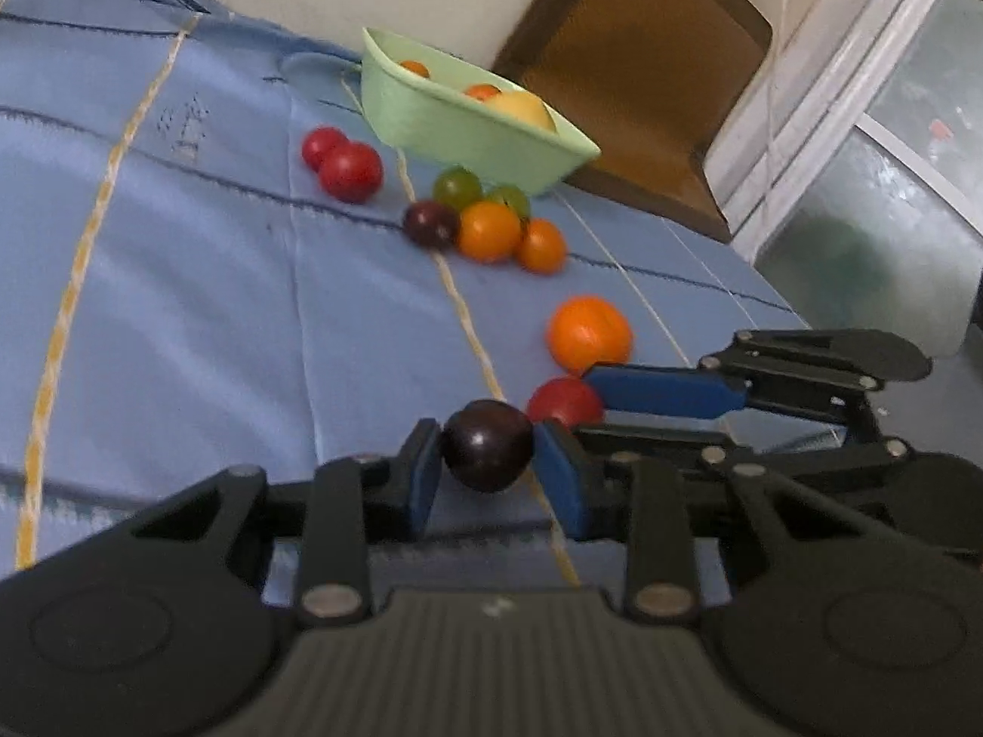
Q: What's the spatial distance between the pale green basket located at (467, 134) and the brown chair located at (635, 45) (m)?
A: ~0.322 meters
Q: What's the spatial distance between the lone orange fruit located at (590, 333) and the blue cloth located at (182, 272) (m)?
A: ~0.162 meters
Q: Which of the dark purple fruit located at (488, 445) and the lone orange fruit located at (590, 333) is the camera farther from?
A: the lone orange fruit
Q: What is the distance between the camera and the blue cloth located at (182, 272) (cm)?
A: ~17.0 centimeters
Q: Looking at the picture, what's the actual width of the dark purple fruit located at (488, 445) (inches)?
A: ~1.0 inches
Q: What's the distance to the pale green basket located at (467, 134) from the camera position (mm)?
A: ~339 millimeters
